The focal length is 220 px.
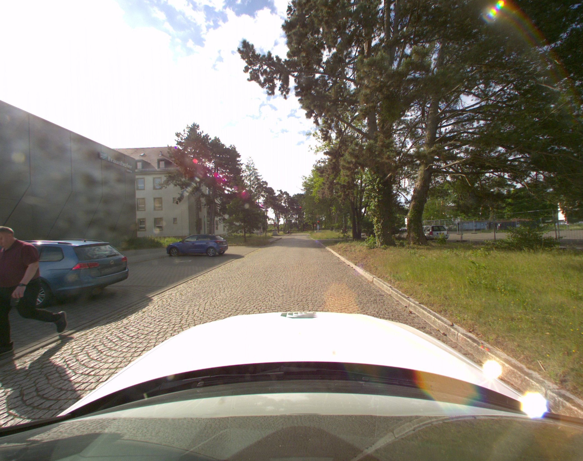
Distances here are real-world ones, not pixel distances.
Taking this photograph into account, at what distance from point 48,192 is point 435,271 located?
2498cm

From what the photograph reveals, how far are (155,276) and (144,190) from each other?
119 ft

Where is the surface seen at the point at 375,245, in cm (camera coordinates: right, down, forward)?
(432, 88, 1181)

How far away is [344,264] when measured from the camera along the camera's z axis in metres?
9.85

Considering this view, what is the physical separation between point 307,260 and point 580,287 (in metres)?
8.40

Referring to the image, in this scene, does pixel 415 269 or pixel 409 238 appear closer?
pixel 415 269

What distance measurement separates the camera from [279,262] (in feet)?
33.9

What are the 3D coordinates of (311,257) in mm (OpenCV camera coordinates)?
(893, 1551, 12118)

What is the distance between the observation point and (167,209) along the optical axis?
3710cm

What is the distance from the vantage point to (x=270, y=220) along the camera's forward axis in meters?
72.6

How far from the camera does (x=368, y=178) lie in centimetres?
1194

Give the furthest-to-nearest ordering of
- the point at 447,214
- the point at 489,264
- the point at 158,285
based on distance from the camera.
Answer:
the point at 447,214
the point at 158,285
the point at 489,264

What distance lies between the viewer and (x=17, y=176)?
14670 millimetres

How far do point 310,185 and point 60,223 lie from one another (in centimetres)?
2182

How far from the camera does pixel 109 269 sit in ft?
18.8

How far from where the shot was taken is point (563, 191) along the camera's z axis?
8356 mm

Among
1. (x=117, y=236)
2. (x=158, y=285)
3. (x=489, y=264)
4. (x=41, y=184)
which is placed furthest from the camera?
(x=117, y=236)

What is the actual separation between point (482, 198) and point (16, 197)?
3189 cm

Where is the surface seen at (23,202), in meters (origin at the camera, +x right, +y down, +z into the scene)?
(-18.65, -1.82, 14.96)

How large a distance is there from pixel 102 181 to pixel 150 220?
17407 mm

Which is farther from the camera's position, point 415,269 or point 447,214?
point 447,214

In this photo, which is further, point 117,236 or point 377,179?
point 117,236

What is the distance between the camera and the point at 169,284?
282 inches
